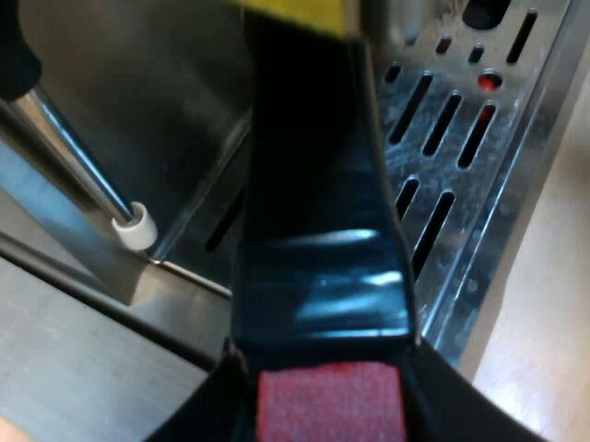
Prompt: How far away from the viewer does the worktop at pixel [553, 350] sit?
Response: about 251 millimeters

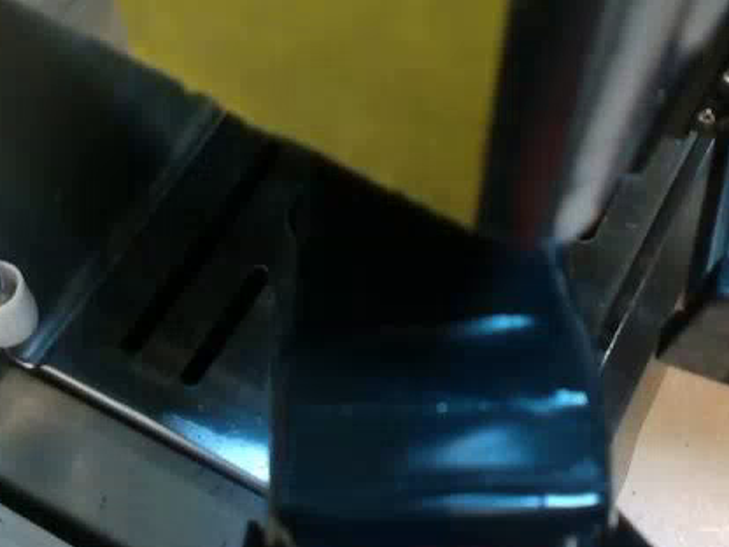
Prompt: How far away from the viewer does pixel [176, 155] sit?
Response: about 271 millimeters

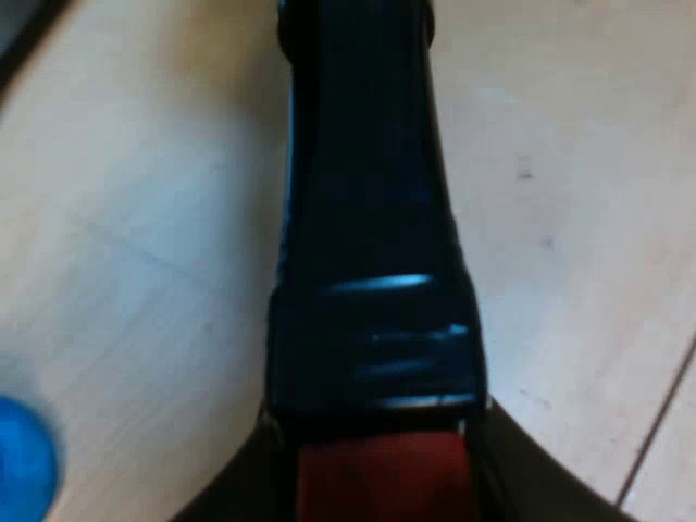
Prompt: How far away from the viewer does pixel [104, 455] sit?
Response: about 212 millimeters

